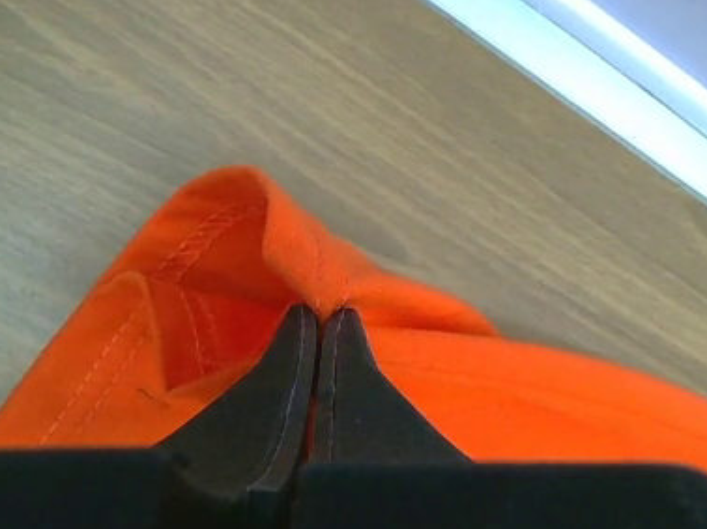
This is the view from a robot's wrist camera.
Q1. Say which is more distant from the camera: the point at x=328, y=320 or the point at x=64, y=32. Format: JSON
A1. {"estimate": "point at x=64, y=32"}

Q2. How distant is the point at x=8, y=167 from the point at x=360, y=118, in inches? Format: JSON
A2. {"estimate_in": 3.9}

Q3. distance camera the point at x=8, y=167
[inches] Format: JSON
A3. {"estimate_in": 7.5}

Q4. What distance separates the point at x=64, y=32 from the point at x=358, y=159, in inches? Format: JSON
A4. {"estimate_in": 3.5}

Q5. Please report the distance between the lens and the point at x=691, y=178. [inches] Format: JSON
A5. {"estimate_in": 10.1}

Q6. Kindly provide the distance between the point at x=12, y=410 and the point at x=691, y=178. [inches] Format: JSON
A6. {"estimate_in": 8.9}

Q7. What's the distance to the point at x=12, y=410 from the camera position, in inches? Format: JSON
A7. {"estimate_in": 7.4}

